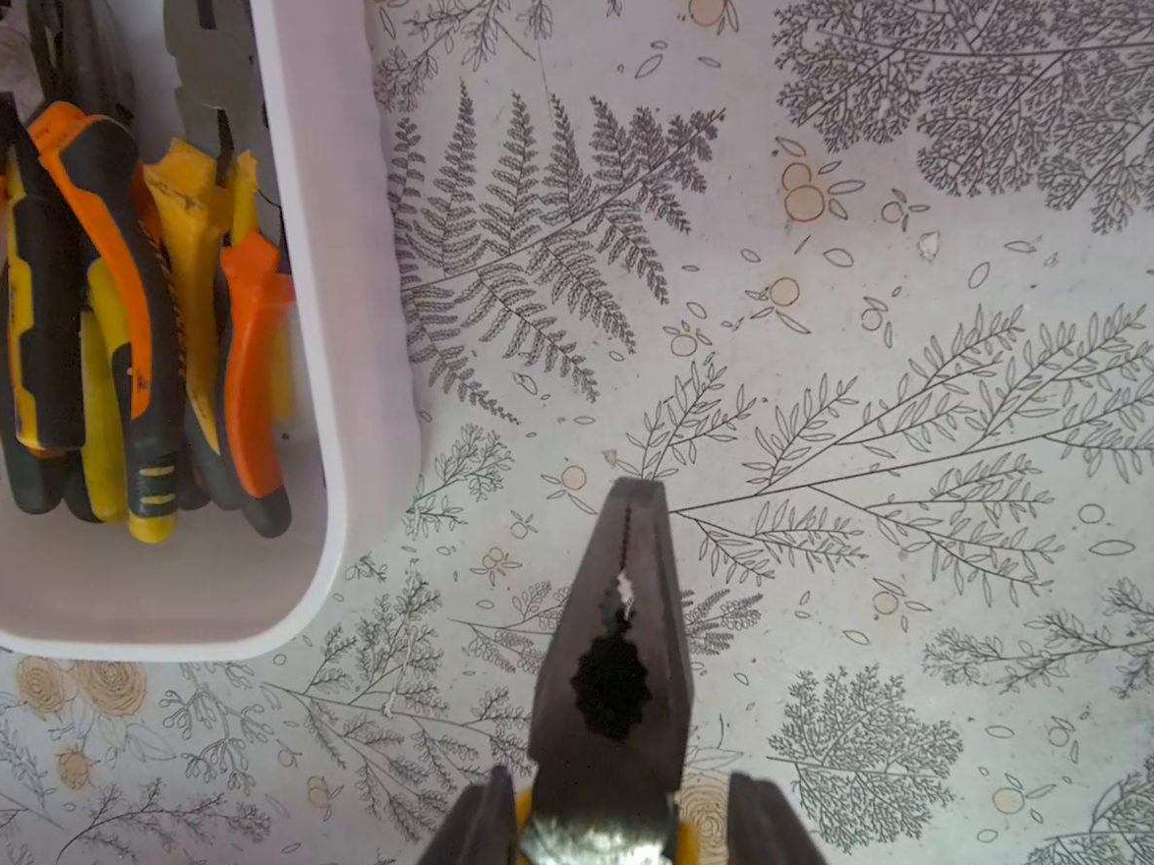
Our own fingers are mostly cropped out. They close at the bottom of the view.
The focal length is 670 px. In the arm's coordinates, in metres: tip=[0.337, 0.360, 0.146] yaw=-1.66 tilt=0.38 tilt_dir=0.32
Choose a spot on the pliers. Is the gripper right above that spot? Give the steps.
Pliers: at (583, 829)
Going straight down, the gripper lands at: (615, 830)
Gap right in the image ≈ -0.003 m
Gap up in the image ≈ 0.003 m
Image right, in the arm's axes = (cos(yaw), sin(yaw)) = (cos(-1.66), sin(-1.66)) = (-0.089, -0.996)
Image up, in the arm's axes = (-sin(yaw), cos(yaw)) = (0.996, -0.089)
Move = gap right × image right + gap up × image up = -0.003 × (-0.089, -0.996) + 0.003 × (0.996, -0.089) = (0.003, 0.003) m
New position = tip + move = (0.337, 0.360) + (0.003, 0.003) = (0.340, 0.363) m
Distance to move = √(0.003² + 0.003²) = 0.004 m
Lined up (within 0.02 m)? 0.004 < 0.02, so yes
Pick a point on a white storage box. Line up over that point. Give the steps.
White storage box: at (52, 583)
Going straight down, the gripper lands at: (615, 830)
Gap right in the image ≈ -0.204 m
Gap up in the image ≈ -0.007 m, ignoring height (the point only appears above the landing spot because of the viewpoint)
Image right, in the arm's axes = (cos(yaw), sin(yaw)) = (cos(-1.66), sin(-1.66)) = (-0.089, -0.996)
Image up, in the arm's axes = (-sin(yaw), cos(yaw)) = (0.996, -0.089)
Move = gap right × image right + gap up × image up = -0.204 × (-0.089, -0.996) + (-0.007) × (0.996, -0.089) = (0.011, 0.204) m
New position = tip + move = (0.337, 0.360) + (0.011, 0.204) = (0.348, 0.564) m
Distance to move = √(0.011² + 0.204²) = 0.204 m
Lined up to begin with (within 0.02 m)? 0.204 ≥ 0.02, so no
